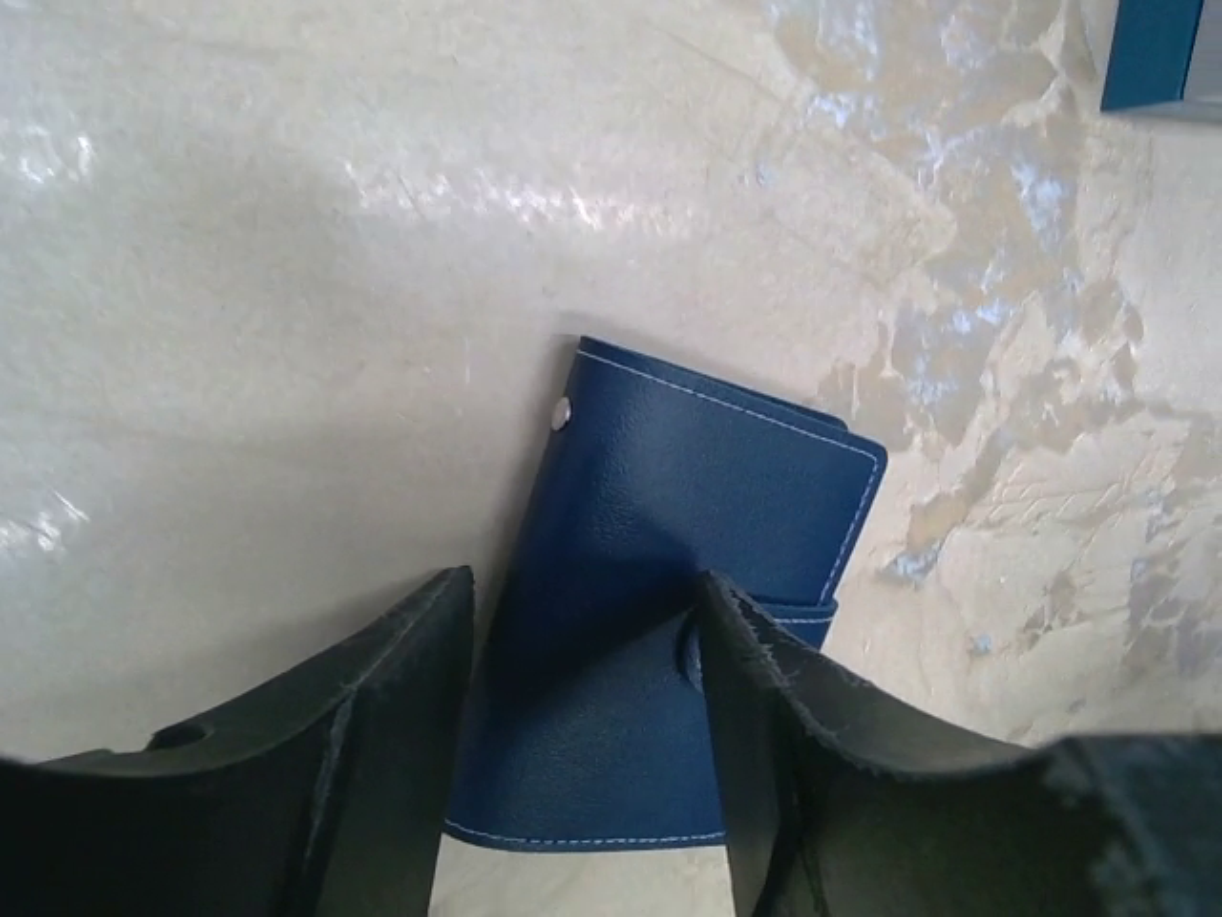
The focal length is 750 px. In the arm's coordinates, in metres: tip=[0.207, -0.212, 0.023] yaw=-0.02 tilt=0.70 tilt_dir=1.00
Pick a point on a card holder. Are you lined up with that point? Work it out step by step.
Card holder: pixel (680, 472)
Spot straight below the gripper: (582, 587)
Offset right in the picture ≈ 0.021 m
Offset up in the picture ≈ 0.022 m
Picture right, in the arm's axes = (cos(yaw), sin(yaw)) = (cos(-0.02), sin(-0.02)) = (1.000, -0.020)
Picture up, in the arm's axes = (-sin(yaw), cos(yaw)) = (0.020, 1.000)
Move = offset right * picture right + offset up * picture up = 0.021 * (1.000, -0.020) + 0.022 * (0.020, 1.000) = (0.021, 0.022) m
Target = tip + move = (0.207, -0.212) + (0.021, 0.022) = (0.228, -0.190) m
Distance to move = sqrt(0.021^2 + 0.022^2) = 0.030 m
Lined up (within 0.02 m)? 0.030 >= 0.02, so no
